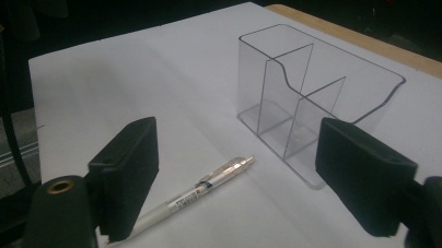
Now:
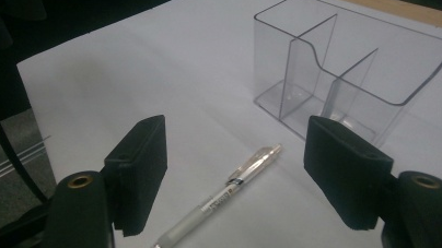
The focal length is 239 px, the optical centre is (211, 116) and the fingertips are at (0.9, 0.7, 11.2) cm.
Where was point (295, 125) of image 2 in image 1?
[271, 140]
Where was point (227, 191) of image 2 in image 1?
[194, 192]
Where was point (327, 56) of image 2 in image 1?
[305, 81]
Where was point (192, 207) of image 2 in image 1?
[159, 202]
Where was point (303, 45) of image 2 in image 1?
[276, 65]
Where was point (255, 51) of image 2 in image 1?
[239, 69]
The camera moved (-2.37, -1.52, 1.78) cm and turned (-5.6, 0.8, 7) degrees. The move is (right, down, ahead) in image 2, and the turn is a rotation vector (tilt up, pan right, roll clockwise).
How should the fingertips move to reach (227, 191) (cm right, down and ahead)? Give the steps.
In image 1: (194, 192)
Lens distortion: small
With the camera's turn undone = (194, 192) rotated by (5.6, -0.8, -7) degrees = (199, 169)
Parallax in x = 199 − 227 = -28 px
Pixels from centre = 199 − 211 = -12 px
Depth = (focal length × move right − pixels from centre × move ahead) / parallax = (239 × (-2.37) − (-12) × 1.78) / (-28) = (-566.43 − (-21.36)) / (-28) = -545.07 / (-28) = 19.5 cm
Right of the camera = (x − centre x) × depth / focal length = (227 − 211) × 19.5 / 239 = 1.3 cm
Down from the camera = (y − centre y) × depth / focal length = (191 − 116) × 19.5 / 239 = 6.1 cm
From the fingertips = (right, down, depth) − fingertips = (1.3, 6.1, 19.5) − (0.9, 0.7, 11.2) = (0.4, 5.4, 8.3) cm
Would closing now pinch that exact spot? no
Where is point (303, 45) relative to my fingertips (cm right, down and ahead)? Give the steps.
In image 1: (276, 65)
Lens distortion: small
With the camera's turn undone = (276, 65) rotated by (5.6, -0.8, -7) degrees = (266, 33)
Parallax in x = 266 − 303 = -37 px
Pixels from centre = 266 − 211 = 55 px
Depth = (focal length × move right − pixels from centre × move ahead) / parallax = (239 × (-2.37) − 55 × 1.78) / (-37) = (-566.43 − 97.9) / (-37) = -664.33 / (-37) = 18.0 cm
Right of the camera = (x − centre x) × depth / focal length = (303 − 211) × 18.0 / 239 = 6.9 cm
Down from the camera = (y − centre y) × depth / focal length = (45 − 116) × 18.0 / 239 = -5.3 cm
From the fingertips = (right, down, depth) − fingertips = (6.9, -5.3, 18.0) − (0.9, 0.7, 11.2) = (6.0, -6.0, 6.8) cm
Would closing now pinch that exact spot? no
